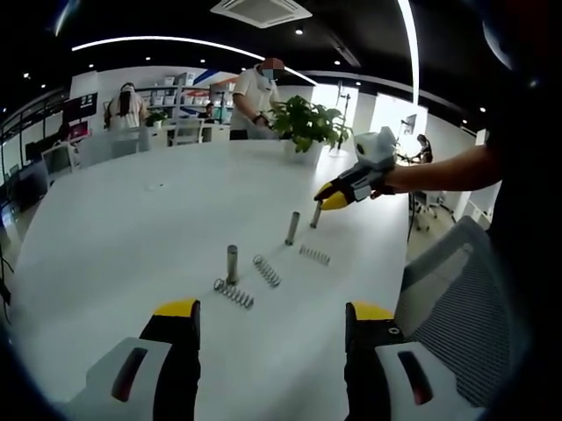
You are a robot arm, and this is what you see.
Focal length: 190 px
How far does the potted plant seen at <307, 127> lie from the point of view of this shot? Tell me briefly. Somewhere near 0.76m.
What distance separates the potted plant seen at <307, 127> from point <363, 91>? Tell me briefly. Straight line: 4.96m.
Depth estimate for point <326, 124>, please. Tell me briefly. Roughly 0.74m.
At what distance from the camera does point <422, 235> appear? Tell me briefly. Roughly 2.13m from the viewpoint.
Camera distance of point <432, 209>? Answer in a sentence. I'd estimate 3.04m.
